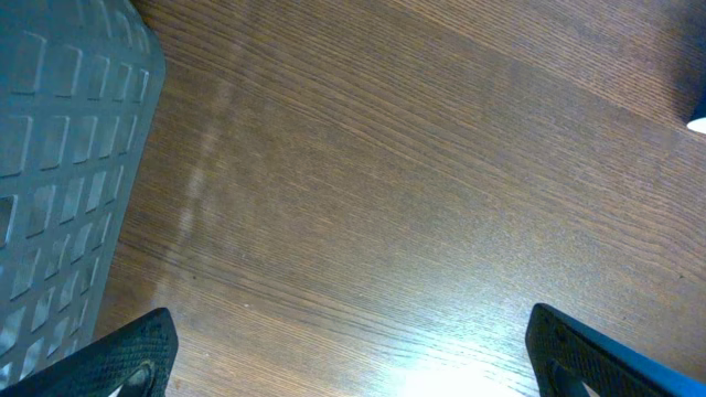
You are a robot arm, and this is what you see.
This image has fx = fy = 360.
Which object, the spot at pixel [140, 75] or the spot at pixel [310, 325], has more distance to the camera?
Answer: the spot at pixel [310, 325]
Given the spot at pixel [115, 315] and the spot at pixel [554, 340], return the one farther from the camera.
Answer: the spot at pixel [115, 315]
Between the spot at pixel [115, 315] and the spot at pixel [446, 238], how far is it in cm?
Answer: 30.4 centimeters
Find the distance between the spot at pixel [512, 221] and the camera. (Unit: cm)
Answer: 30.5 centimeters
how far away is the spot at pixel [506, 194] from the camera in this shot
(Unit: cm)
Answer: 30.1 centimeters
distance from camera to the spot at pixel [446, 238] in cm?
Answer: 30.8 centimeters
